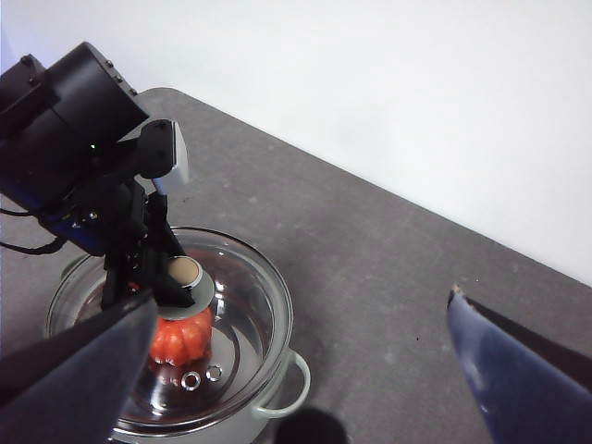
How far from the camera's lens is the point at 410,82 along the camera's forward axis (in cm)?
70.3

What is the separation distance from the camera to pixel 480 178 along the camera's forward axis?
73.1cm

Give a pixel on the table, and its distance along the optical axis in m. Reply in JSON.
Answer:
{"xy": [370, 277], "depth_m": 0.681}

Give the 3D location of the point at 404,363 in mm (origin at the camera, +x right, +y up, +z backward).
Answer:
(140, -197, -579)

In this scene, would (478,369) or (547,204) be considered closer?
(478,369)

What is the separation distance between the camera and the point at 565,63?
56.9 cm

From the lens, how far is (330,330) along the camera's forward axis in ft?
1.967

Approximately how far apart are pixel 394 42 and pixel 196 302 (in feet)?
1.711

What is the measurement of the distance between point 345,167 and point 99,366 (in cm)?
80.8

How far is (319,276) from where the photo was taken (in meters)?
0.669

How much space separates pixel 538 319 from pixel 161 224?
1.945 ft

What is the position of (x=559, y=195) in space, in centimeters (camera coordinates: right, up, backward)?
(41.0, 4.0, -67.3)

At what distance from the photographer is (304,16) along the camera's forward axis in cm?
73.8

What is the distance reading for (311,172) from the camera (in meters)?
0.858

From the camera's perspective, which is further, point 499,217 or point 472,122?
point 499,217

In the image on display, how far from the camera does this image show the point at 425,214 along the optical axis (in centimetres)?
81.2

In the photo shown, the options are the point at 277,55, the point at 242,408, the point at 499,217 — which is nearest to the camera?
the point at 242,408

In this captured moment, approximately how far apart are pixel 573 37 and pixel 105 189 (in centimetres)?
59.6

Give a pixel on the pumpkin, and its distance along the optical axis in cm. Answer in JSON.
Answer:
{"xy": [182, 338], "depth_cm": 45.1}
